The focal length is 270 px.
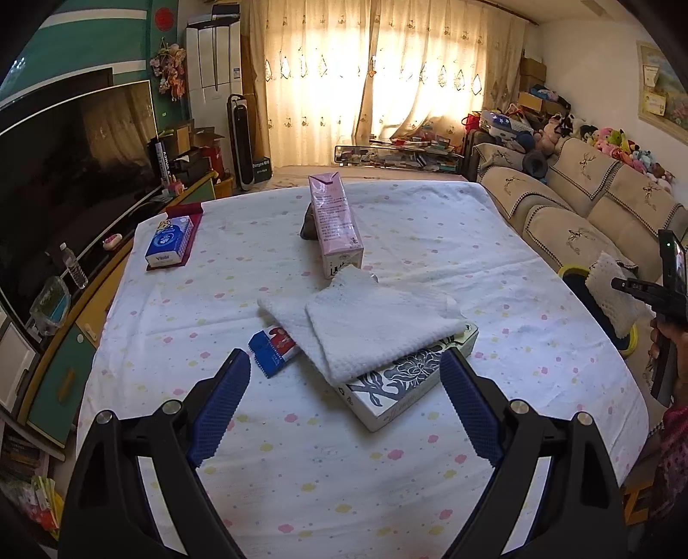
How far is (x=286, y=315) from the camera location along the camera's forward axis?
0.21 m

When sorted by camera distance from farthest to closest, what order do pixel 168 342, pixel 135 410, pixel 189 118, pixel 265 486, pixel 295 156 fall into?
1. pixel 295 156
2. pixel 189 118
3. pixel 168 342
4. pixel 135 410
5. pixel 265 486

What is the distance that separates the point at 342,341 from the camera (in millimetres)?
175

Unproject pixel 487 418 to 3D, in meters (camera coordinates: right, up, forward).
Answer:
(0.045, -0.042, 0.065)

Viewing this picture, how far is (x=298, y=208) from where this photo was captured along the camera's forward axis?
0.39m

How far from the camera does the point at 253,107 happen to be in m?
2.08

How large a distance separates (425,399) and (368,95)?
2785mm

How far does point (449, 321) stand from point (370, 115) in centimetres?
274.9

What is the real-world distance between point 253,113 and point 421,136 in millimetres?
1710

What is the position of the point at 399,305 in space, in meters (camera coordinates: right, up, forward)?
(0.045, -0.017, 0.203)

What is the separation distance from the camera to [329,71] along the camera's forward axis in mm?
1975

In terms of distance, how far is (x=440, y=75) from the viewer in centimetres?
189.4

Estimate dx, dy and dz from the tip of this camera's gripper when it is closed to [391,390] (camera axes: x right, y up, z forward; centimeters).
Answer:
(3.2, -3.3, 2.6)

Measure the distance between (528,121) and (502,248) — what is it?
2.71 metres

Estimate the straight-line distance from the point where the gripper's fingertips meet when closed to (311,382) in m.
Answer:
0.08

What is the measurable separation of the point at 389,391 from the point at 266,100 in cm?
289.0

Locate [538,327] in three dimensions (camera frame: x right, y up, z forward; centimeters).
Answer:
(21.5, -4.8, 22.7)

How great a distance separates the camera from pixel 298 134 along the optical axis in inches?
94.84

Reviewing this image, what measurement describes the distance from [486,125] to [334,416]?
2.61 m

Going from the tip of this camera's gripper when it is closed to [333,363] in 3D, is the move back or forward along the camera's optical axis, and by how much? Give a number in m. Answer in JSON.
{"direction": "forward", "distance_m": 0.029}

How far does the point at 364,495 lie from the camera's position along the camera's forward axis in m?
0.13

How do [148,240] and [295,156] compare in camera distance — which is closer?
[148,240]

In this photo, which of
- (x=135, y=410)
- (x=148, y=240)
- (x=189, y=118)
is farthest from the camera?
(x=189, y=118)

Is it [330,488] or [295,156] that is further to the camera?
[295,156]

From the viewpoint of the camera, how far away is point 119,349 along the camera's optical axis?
0.643 ft

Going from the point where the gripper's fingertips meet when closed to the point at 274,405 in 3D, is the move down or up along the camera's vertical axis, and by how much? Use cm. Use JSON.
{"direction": "down", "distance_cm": 5.5}

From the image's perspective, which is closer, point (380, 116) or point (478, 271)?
point (478, 271)
